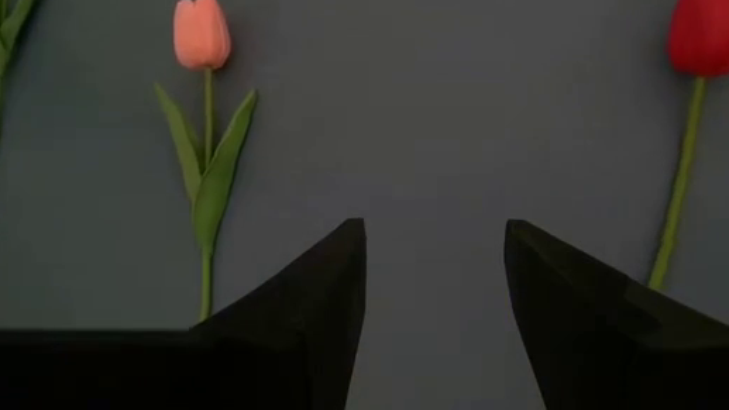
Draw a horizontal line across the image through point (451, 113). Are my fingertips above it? no
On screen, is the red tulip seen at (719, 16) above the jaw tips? yes
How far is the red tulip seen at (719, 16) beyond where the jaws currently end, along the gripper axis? 89 millimetres
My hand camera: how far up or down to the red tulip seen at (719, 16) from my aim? 45 millimetres up
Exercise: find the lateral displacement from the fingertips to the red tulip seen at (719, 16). 115 millimetres to the right
